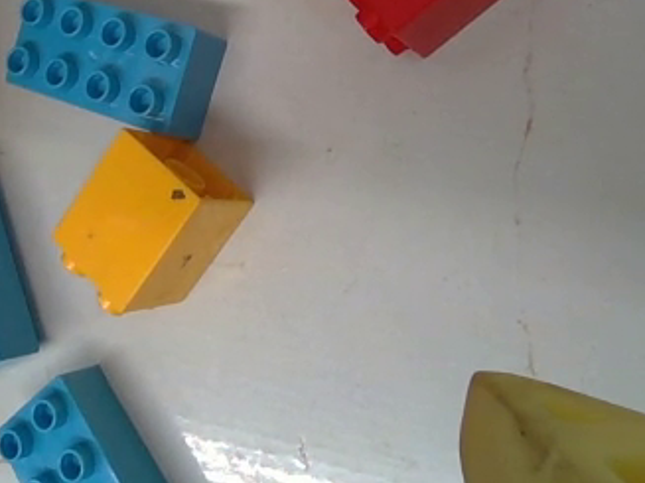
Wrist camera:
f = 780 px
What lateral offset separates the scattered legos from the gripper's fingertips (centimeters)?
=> 3.2 centimetres left
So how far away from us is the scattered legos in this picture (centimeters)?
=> 22.6 centimetres
